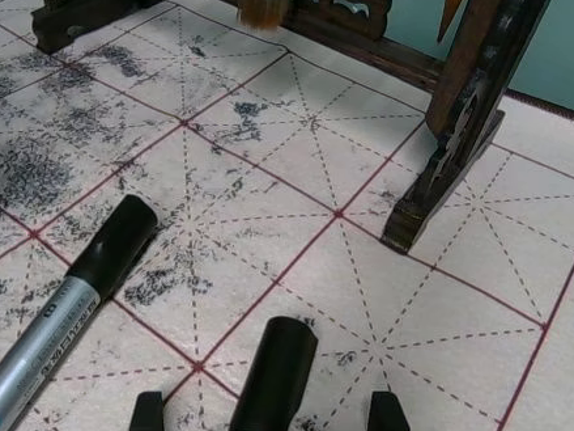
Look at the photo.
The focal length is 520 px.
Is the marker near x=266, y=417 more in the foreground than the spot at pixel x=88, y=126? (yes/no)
Yes.
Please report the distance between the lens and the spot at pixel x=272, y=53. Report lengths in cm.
Maybe 33.6 cm.
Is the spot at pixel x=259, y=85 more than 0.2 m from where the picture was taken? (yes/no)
Yes.
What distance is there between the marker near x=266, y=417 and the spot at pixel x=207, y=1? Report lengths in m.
0.309 m or so.
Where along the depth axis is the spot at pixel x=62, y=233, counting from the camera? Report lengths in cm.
The spot at pixel x=62, y=233 sits about 22.5 cm away.
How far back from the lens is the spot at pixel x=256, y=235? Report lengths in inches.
Its depth is about 9.2 in.
